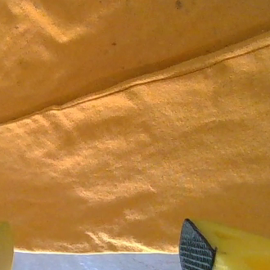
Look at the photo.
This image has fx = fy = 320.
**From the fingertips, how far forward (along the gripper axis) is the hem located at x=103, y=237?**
10.1 centimeters

